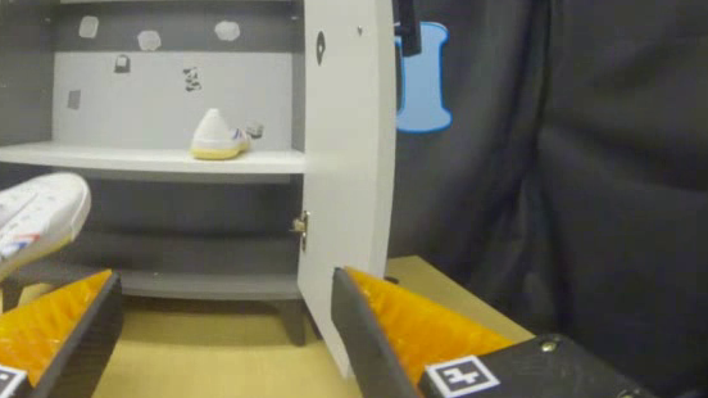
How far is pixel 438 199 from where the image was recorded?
1.10m

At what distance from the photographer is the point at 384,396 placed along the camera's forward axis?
0.336 feet

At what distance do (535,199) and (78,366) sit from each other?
4.108 feet

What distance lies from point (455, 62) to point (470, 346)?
102.0 cm

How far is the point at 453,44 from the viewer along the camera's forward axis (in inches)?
38.95

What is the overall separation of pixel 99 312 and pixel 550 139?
3.978 ft

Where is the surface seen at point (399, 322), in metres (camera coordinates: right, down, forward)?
(0.017, 0.046, 0.130)

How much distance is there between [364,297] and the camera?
0.471 feet

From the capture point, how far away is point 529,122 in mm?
1119

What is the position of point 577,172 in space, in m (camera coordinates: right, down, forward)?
(0.631, -0.037, 1.028)

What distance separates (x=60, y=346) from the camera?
0.281ft

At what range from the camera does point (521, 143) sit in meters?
1.13

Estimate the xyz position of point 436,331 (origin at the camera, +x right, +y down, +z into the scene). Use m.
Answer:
(0.028, 0.047, 0.122)

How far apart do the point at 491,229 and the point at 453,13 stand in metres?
0.69

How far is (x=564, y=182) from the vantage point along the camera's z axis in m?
1.07

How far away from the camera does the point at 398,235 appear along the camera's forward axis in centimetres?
109.4

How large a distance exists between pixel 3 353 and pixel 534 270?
4.254 ft

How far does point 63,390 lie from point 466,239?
1.17 metres
